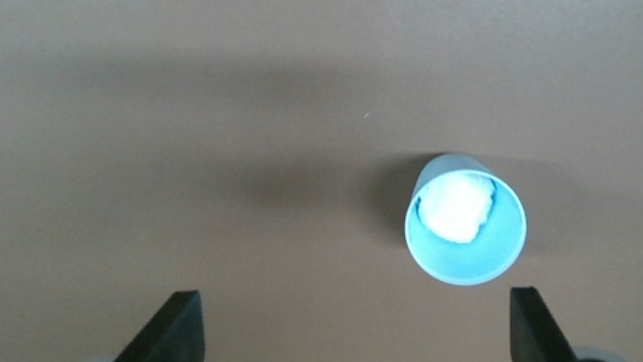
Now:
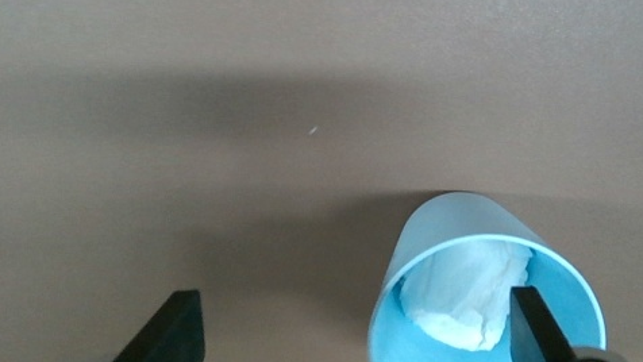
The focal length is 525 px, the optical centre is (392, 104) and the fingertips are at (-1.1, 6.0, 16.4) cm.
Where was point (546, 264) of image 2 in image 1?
[507, 193]
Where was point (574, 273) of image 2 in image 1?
[519, 204]
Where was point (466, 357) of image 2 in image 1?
[457, 246]
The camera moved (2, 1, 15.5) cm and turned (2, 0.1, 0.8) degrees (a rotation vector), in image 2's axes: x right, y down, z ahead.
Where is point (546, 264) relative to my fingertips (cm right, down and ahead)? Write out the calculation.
In image 1: (507, 193)
Lens distortion: small
With the camera's turn undone = (507, 193) rotated by (-2, -0.1, -0.8) degrees = (508, 210)
Parallax in y = 210 - 264 = -54 px
Pixels from centre = 210 - 104 = 106 px
Depth = (focal length × move down - pixels from centre × move ahead) / parallax = (525 × 1 - 106 × 15.5) / (-54) = (525 - 1643) / (-54) = -1118 / (-54) = 20.7 cm
Right of the camera = (x - centre x) × depth / focal length = (546 - 392) × 20.7 / 525 = 6.1 cm
Down from the camera = (y - centre y) × depth / focal length = (264 - 104) × 20.7 / 525 = 6.3 cm
From the fingertips = (right, down, depth) - fingertips = (6.1, 6.3, 20.7) - (-1.1, 6.0, 16.4) = (7.2, 0.3, 4.3) cm
Between the fingers? no
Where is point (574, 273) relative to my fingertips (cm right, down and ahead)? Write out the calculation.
In image 1: (519, 204)
Lens distortion: small
With the camera's turn undone = (519, 204) rotated by (-2, -0.1, -0.8) degrees = (520, 221)
Parallax in x = 520 - 574 = -54 px
Pixels from centre = 520 - 392 = 128 px
Depth = (focal length × move right - pixels from centre × move ahead) / parallax = (525 × 2 - 128 × 15.5) / (-54) = (1050 - 1984) / (-54) = -934 / (-54) = 17.3 cm
Right of the camera = (x - centre x) × depth / focal length = (574 - 392) × 17.3 / 525 = 6.0 cm
Down from the camera = (y - centre y) × depth / focal length = (273 - 104) × 17.3 / 525 = 5.6 cm
From the fingertips = (right, down, depth) - fingertips = (6.0, 5.6, 17.3) - (-1.1, 6.0, 16.4) = (7.1, -0.4, 0.9) cm
Between the fingers? no
